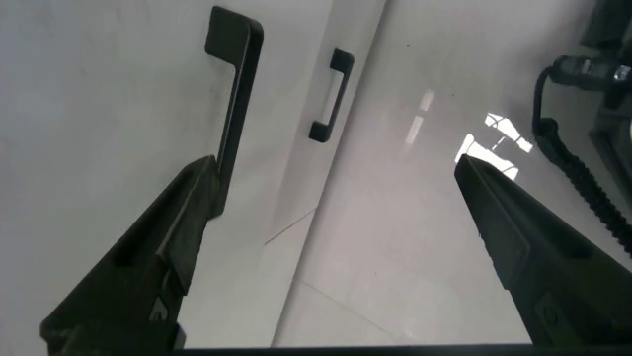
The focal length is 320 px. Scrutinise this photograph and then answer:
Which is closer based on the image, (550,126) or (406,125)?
(550,126)

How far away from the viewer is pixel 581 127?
39.6 cm

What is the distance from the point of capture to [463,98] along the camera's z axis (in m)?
0.445

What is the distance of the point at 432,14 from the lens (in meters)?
0.442

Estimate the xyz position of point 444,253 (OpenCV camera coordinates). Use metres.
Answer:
(0.206, 0.115, 0.498)

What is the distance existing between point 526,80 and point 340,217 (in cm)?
33.8

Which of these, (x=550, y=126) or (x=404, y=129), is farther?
(x=404, y=129)

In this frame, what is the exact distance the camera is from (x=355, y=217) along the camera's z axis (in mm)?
550

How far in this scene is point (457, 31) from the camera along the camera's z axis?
432 millimetres

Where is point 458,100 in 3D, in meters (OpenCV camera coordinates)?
(0.204, -0.113, 0.448)

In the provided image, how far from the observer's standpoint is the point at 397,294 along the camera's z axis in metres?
0.550

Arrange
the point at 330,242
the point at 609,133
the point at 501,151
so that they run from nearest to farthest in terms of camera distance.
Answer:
1. the point at 609,133
2. the point at 501,151
3. the point at 330,242

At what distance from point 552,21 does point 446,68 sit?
12.8cm

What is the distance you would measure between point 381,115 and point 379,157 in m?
0.067

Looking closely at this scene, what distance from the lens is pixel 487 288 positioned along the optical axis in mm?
479

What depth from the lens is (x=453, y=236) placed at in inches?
19.15

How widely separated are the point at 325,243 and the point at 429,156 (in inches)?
9.46
